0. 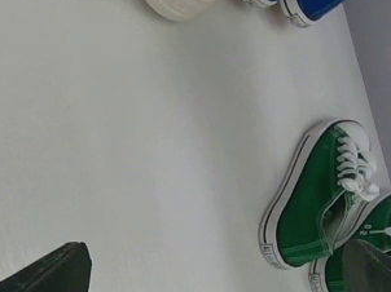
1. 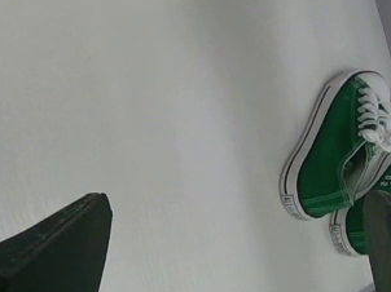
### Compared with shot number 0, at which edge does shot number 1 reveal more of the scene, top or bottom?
Bottom.

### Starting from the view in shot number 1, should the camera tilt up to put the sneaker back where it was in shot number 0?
Yes.

